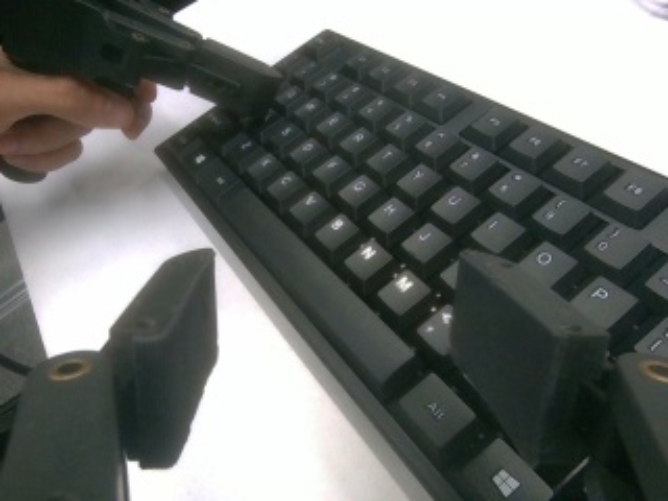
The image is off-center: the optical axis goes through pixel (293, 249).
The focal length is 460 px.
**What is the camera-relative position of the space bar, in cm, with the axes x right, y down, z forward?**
[2.7, 3.3, 14.3]

